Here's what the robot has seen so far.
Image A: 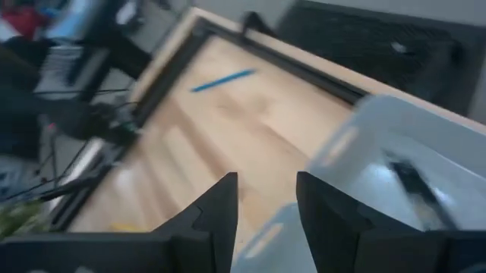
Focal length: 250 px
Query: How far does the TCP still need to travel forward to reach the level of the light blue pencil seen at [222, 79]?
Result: 0.440 meters.
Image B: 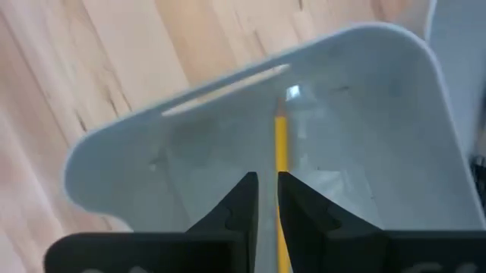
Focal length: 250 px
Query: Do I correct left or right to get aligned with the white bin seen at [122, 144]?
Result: Hmm, left.
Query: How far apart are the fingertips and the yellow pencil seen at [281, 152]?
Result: Something like 0.053 meters.
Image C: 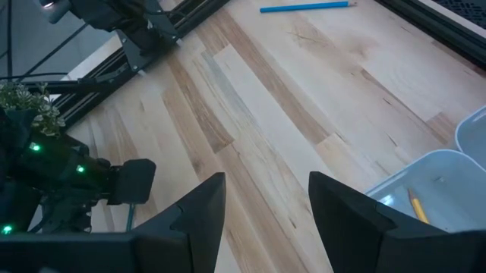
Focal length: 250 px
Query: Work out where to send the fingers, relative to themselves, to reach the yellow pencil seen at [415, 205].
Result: 0.188 meters to the right, 0.117 meters down and 0.141 meters forward in the gripper frame.
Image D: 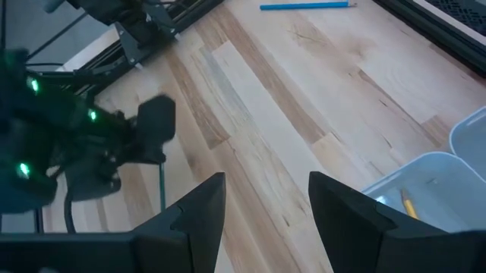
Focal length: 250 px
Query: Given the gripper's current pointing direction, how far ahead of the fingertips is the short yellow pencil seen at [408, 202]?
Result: About 0.146 meters.
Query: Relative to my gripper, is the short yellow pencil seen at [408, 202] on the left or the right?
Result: Right, no doubt.
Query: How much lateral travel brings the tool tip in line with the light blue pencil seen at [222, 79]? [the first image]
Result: I'd say 0.058 meters to the left.
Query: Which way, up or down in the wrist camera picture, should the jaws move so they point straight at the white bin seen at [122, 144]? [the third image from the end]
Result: Go up to aim at the white bin seen at [122, 144].
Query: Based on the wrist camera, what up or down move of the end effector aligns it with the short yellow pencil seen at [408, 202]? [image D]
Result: About 0.117 meters down.
